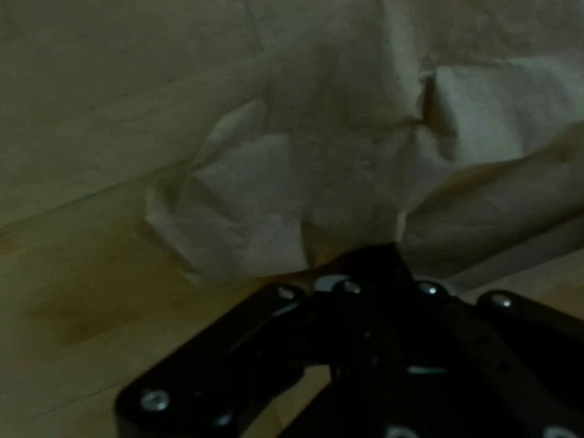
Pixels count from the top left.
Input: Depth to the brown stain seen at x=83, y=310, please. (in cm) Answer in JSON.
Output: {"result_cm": 15.2}
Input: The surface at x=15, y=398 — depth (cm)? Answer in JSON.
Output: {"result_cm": 15.9}
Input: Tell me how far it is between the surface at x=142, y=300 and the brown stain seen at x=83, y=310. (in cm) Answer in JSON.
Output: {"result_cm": 2.0}
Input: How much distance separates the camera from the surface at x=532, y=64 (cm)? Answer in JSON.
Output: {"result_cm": 14.5}
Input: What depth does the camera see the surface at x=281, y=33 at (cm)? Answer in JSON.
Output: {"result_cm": 13.3}
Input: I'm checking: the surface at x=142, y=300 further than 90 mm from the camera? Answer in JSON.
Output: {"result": true}
